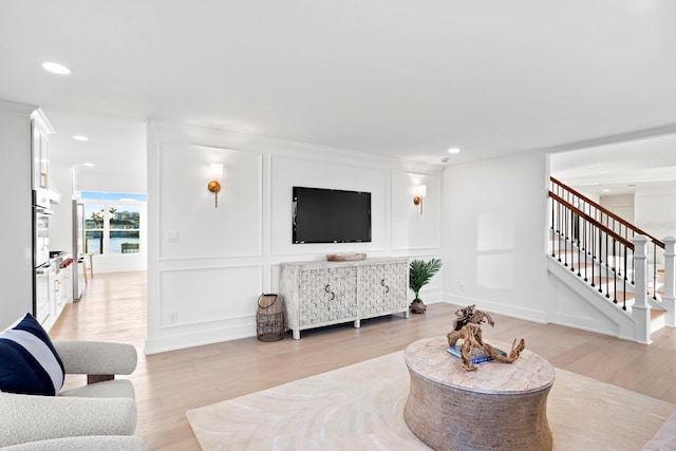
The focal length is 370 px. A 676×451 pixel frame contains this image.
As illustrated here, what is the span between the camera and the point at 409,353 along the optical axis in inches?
96.3

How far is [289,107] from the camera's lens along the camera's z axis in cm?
333

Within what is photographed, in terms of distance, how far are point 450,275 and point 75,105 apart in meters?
5.60

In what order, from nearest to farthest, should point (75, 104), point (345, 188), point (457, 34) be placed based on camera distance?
point (457, 34) → point (75, 104) → point (345, 188)

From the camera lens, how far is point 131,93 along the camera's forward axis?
2994 millimetres

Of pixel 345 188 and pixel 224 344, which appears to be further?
pixel 345 188

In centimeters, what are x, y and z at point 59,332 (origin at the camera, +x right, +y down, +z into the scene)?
(-343, 132, 452)

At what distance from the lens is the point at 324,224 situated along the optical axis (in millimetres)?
5035

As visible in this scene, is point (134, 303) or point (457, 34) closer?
point (457, 34)

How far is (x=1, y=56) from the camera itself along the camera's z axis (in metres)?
2.34

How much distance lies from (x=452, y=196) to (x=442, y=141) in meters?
1.88

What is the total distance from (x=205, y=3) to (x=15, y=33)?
119 centimetres

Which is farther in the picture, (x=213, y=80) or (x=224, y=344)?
(x=224, y=344)

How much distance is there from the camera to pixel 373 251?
18.2 ft

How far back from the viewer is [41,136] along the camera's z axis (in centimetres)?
372

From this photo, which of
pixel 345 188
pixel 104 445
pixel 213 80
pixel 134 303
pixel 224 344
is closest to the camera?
pixel 104 445

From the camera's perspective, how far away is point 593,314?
15.1 ft

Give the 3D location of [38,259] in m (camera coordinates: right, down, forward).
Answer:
(-2.87, 0.32, 3.52)

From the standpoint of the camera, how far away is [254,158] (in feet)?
14.6

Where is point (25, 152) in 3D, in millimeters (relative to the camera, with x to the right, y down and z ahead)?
(-2831, -661, 3326)

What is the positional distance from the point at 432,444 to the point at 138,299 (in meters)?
6.07

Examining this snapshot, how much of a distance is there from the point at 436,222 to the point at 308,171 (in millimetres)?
2646

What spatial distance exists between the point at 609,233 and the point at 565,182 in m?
4.34
